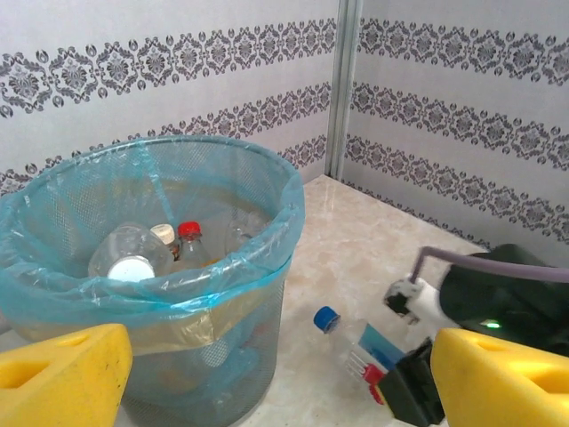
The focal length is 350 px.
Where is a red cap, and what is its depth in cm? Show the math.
Position in the image: (190, 227)
Opposite edges: (178, 228), (200, 228)
Size in pixels = 200 − 178 = 22 px
True size ≈ 3.1 cm
Distance from the camera = focal length × true size ÷ size in pixels = 350 × 3.1 ÷ 22 = 49.3 cm
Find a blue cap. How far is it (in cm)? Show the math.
Position in the image: (326, 318)
Opposite edges: (318, 328), (333, 310)
Size in pixels = √((333 − 318)² + (328 − 310)²) = 23 px
True size ≈ 2.9 cm
Distance from the camera = focal length × true size ÷ size in pixels = 350 × 2.9 ÷ 23 = 44.1 cm
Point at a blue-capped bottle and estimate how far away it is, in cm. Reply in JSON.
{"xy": [360, 347], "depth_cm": 40.3}
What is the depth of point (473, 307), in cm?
24.1
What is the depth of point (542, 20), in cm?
55.0
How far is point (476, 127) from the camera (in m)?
0.683
